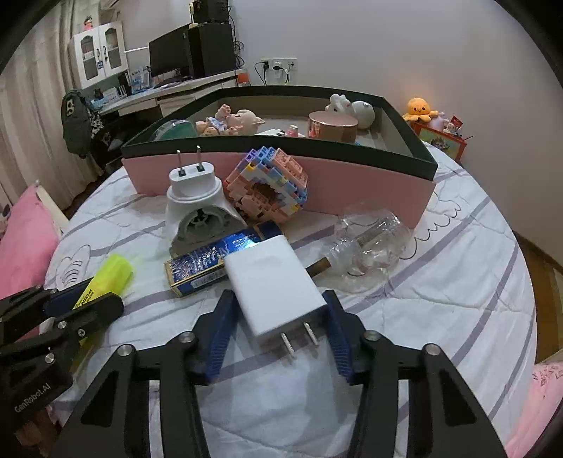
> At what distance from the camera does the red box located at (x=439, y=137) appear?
31.1 inches
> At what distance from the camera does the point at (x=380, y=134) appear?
10.3 inches
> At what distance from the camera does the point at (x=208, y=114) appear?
11.6 inches
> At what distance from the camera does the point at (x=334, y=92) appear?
10.6 inches
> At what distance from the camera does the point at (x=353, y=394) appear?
3.2 inches
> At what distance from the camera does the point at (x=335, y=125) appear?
6.2 inches
